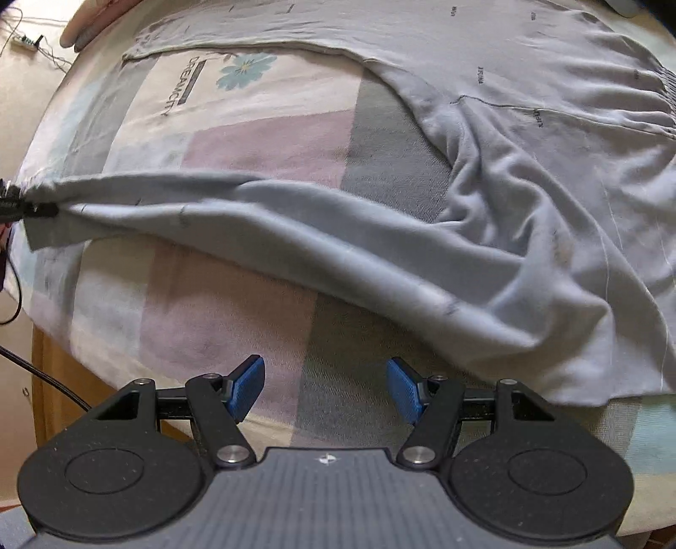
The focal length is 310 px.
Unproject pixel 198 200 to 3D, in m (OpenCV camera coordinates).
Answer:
(-0.106, -0.071, 0.227)

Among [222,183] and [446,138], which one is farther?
[222,183]

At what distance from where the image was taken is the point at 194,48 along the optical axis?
302 millimetres

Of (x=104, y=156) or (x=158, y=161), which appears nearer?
(x=158, y=161)

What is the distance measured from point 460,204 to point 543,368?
104 millimetres

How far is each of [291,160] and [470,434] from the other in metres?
0.217

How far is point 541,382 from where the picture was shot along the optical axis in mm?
129

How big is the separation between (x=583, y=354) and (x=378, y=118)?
0.673ft

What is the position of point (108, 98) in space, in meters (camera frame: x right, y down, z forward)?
(-0.387, -0.334, 0.367)

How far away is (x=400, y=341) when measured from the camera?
17.9 cm

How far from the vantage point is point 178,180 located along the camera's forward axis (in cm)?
22.2

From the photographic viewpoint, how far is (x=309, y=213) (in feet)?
0.576

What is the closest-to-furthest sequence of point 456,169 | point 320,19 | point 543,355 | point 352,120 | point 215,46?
point 543,355 < point 456,169 < point 352,120 < point 320,19 < point 215,46

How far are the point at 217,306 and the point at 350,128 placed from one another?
0.164 meters

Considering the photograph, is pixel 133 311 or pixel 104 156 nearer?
pixel 133 311

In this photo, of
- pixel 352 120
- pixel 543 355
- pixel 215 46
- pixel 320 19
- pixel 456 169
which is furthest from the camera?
pixel 215 46

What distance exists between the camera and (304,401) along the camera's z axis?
7.60 inches

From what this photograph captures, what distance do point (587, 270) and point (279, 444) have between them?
0.224 metres

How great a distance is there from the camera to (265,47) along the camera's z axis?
258 mm

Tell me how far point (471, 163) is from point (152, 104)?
0.378 metres

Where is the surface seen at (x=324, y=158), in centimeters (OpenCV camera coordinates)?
(-0.5, -9.5, 21.3)

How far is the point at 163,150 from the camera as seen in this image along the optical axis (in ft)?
0.908

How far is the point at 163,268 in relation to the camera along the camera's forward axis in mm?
248
